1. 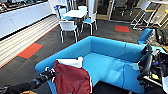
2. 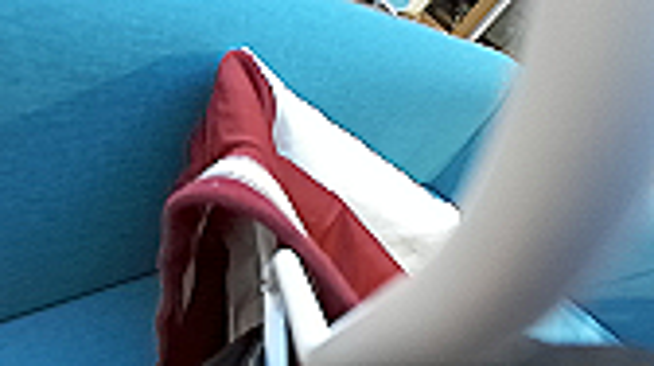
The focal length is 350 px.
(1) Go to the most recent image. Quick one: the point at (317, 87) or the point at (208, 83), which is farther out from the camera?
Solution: point at (317, 87)
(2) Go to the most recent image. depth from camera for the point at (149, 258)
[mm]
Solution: 404
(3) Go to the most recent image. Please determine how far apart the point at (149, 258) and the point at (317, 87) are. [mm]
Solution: 275
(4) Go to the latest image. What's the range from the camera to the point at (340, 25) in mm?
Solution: 360
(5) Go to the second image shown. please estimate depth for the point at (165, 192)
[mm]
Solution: 339
